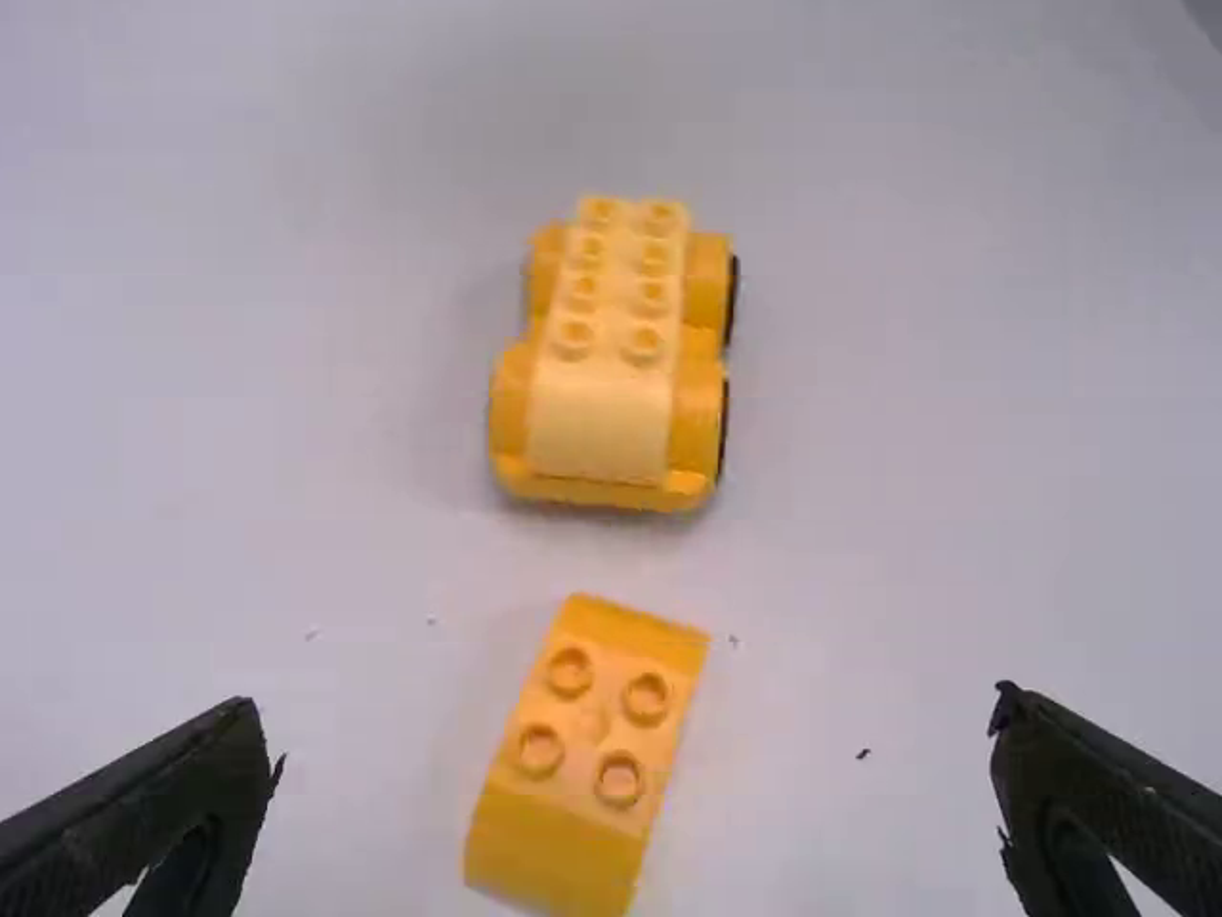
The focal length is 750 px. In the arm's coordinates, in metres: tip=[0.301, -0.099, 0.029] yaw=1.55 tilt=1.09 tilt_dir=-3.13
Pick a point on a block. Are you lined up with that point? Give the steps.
Block: pixel (587, 753)
Going straight down, the gripper lands at: (649, 816)
Gap right in the image ≈ -0.011 m
Gap up in the image ≈ 0.011 m
Image right, in the arm's axes = (cos(yaw), sin(yaw)) = (cos(1.55), sin(1.55)) = (0.021, 1.000)
Image up, in the arm's axes = (-sin(yaw), cos(yaw)) = (-1.000, 0.021)
Move = gap right * image right + gap up * image up = -0.011 * (0.021, 1.000) + 0.011 * (-1.000, 0.021) = (-0.011, -0.011) m
New position = tip + move = (0.301, -0.099) + (-0.011, -0.011) = (0.290, -0.110) m
Distance to move = sqrt((-0.011)^2 + (-0.011)^2) = 0.016 m
Lined up (within 0.02 m)? 0.016 < 0.02, so yes
